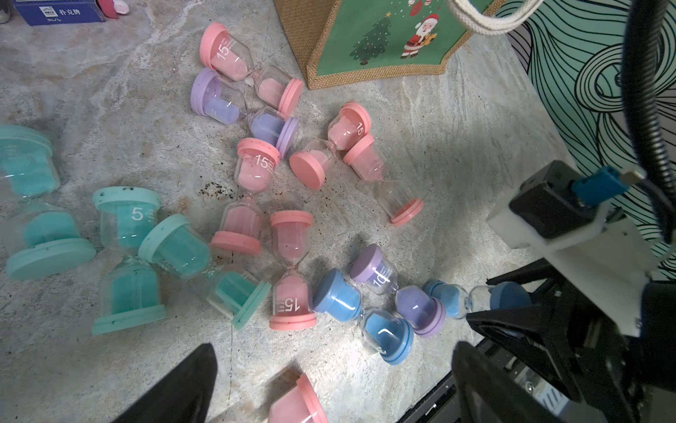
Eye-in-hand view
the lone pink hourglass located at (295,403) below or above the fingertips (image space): below
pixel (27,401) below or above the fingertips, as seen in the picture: below
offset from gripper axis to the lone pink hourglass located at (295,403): 0.032 meters left and 0.139 meters down
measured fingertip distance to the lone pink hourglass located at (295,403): 0.152 meters
